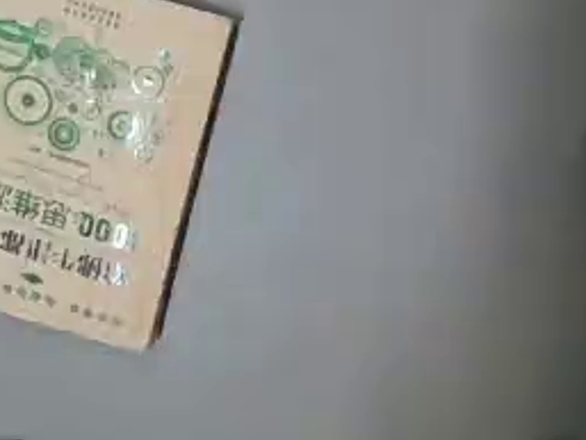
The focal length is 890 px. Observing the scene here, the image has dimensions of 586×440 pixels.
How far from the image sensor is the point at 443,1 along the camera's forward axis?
0.538 meters

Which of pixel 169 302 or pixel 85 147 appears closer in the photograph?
pixel 85 147

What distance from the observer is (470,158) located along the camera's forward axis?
1.845 feet

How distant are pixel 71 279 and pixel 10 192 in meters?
0.069

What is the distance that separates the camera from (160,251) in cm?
58.4

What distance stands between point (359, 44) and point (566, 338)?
9.46 inches

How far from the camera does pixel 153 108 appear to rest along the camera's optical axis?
0.557 m

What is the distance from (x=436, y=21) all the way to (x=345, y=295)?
18.9 centimetres

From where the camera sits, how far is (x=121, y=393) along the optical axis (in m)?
0.631

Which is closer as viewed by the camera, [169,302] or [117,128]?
[117,128]

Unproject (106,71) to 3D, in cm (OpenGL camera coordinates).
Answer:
(-11.6, 9.3, -55.2)

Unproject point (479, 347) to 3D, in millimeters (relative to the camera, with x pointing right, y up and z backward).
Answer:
(126, -86, -597)

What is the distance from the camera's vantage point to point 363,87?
0.556 meters

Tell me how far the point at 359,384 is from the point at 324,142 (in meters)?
0.170

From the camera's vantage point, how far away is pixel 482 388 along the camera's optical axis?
0.605 meters

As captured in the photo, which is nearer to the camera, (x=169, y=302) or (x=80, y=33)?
(x=80, y=33)

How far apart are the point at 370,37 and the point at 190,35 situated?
0.111 meters

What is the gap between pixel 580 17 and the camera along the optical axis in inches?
20.93

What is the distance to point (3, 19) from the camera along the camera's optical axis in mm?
550

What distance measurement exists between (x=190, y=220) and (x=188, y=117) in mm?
72

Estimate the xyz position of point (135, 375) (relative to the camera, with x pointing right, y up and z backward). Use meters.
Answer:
(-0.108, -0.107, -0.626)
